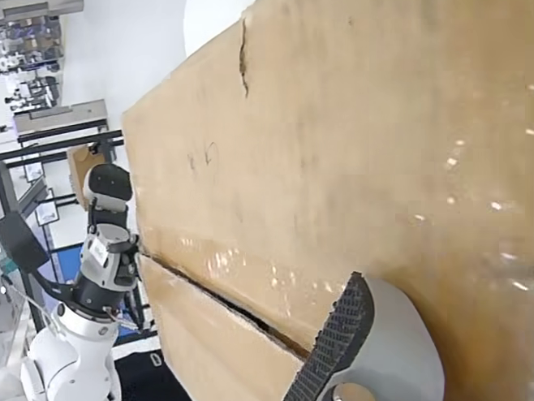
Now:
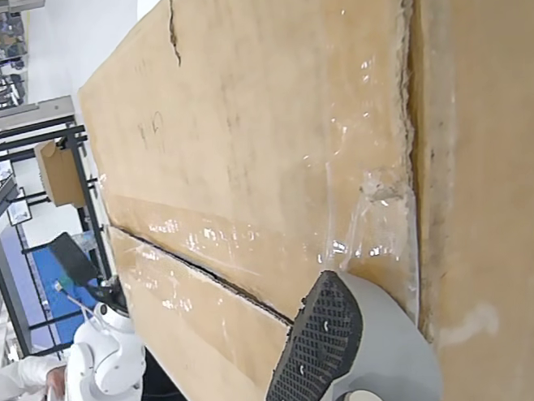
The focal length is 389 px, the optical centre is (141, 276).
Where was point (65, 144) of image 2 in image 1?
[97, 148]
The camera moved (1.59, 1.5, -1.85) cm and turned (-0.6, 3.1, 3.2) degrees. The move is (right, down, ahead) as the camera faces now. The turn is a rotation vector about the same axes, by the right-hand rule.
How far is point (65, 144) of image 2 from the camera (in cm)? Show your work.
In image 1: (97, 148)
Lens distortion: small
Corrected for the turn = (97, 148) rotated by (0.6, -3.1, -3.2) degrees = (68, 146)
Disparity in x = 68 − 65 = 3 px, too small to triangulate
Depth by eye ≈ 133.7 cm
